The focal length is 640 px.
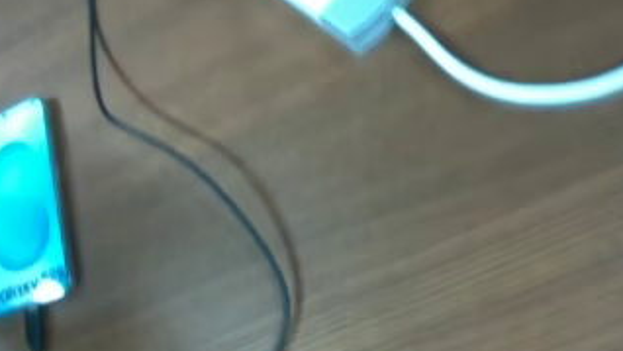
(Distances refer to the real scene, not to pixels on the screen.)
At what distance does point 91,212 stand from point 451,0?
0.905 ft

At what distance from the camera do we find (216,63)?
438 millimetres

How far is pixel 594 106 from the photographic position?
0.351 metres

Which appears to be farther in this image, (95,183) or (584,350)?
(95,183)

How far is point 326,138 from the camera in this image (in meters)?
0.398

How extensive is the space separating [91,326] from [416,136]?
0.241m

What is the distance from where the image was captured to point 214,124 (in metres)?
0.426

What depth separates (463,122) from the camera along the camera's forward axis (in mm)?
373

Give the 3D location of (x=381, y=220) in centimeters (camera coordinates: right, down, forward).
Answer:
(4.1, 2.7, 37.3)

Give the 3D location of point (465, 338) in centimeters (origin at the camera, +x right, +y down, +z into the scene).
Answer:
(8.4, 8.9, 34.2)

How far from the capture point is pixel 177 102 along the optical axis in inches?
17.29

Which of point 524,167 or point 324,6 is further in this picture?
point 324,6

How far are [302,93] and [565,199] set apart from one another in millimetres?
173

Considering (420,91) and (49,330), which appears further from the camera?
(49,330)

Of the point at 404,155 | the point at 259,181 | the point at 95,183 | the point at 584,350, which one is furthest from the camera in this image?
the point at 95,183

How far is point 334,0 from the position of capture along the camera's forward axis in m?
0.391

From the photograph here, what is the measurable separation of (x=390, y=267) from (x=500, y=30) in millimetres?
157

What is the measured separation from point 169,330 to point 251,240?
7.6 cm

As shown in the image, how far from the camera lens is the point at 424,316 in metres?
0.351

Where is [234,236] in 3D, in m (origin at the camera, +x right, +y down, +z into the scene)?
(-0.048, 0.038, 0.400)

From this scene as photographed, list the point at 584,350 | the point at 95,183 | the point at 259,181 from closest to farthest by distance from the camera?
the point at 584,350
the point at 259,181
the point at 95,183

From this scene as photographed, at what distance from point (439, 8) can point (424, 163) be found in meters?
0.101

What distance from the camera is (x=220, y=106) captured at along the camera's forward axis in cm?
42.8
